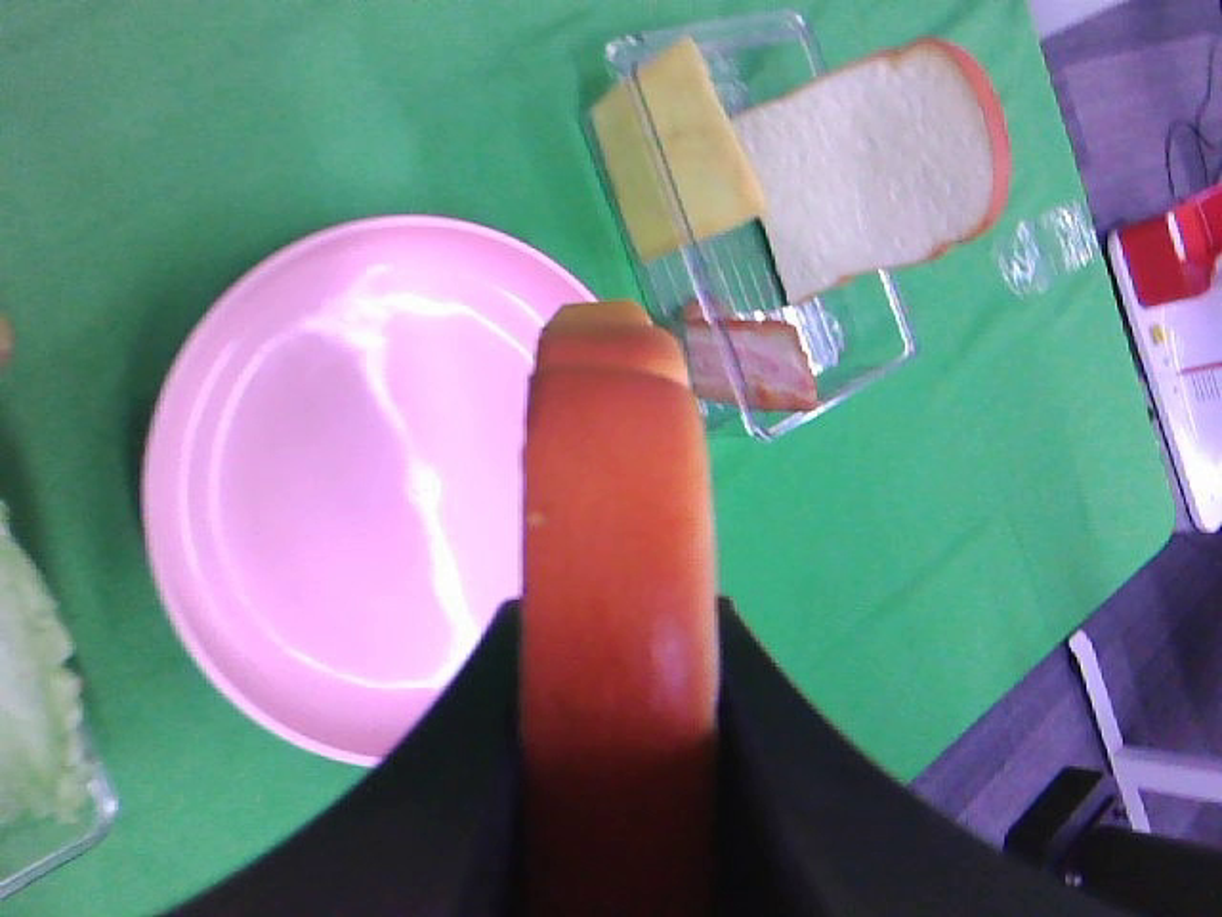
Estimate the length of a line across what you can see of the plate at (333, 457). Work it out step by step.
Actual size ≈ 18.8 cm
Edges: (279, 735), (406, 217)
Size in pixels = √((406 − 279)² + (735 − 217)²) = 533 px
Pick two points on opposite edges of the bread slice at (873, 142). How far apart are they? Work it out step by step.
Actual size ≈ 10.0 cm
Edges: (848, 66), (914, 263)
Size in pixels = √((914 − 848)² + (263 − 66)²) = 208 px
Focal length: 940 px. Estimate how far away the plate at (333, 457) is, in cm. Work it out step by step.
Distance from the camera = focal length × actual size ÷ size in pixels = 940 × 18.8 ÷ 533 = 33.2 cm
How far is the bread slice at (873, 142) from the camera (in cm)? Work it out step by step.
Distance from the camera = focal length × actual size ÷ size in pixels = 940 × 10.0 ÷ 208 = 45.2 cm
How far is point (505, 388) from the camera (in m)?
0.384
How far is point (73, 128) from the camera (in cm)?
32.8
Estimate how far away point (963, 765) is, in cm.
157.2
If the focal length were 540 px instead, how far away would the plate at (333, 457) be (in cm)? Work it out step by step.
Distance from the camera = focal length × actual size ÷ size in pixels = 540 × 18.8 ÷ 533 = 19.0 cm
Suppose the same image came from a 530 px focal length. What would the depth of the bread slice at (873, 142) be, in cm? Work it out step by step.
Distance from the camera = focal length × actual size ÷ size in pixels = 530 × 10.0 ÷ 208 = 25.5 cm
